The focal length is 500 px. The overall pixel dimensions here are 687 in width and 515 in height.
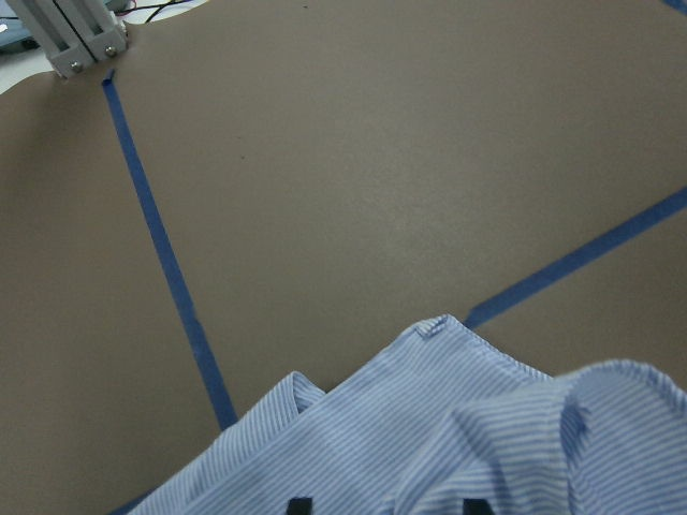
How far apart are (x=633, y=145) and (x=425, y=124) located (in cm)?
12.8

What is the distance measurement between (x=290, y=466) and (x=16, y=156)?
0.351 meters

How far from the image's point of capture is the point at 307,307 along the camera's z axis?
0.929ft

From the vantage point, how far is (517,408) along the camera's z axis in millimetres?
142

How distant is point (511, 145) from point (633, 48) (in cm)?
11.9

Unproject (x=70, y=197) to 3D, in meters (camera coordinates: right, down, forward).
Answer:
(-0.204, -0.043, 0.368)

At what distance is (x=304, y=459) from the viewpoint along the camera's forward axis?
0.754ft

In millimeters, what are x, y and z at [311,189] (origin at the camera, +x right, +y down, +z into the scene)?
(-22, -44, 328)

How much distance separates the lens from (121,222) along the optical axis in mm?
345

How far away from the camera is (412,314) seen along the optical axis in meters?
0.268

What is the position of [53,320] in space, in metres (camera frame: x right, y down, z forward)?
(-0.183, 0.041, 0.312)

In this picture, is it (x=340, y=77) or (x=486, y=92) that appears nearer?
(x=486, y=92)

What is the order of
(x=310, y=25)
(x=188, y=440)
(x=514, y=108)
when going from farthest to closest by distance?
(x=310, y=25) > (x=514, y=108) > (x=188, y=440)

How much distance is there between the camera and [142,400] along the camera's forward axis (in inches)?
10.70

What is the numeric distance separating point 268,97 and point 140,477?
27.5 cm

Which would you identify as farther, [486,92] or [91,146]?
[91,146]

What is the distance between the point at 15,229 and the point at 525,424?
0.373 m

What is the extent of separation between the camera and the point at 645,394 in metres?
0.144

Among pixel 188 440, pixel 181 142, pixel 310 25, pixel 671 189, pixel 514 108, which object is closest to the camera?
pixel 188 440

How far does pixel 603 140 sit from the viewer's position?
0.999 ft

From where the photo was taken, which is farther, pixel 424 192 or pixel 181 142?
pixel 181 142

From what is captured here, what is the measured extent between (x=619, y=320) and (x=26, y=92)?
0.503 meters

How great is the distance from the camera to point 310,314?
280 millimetres
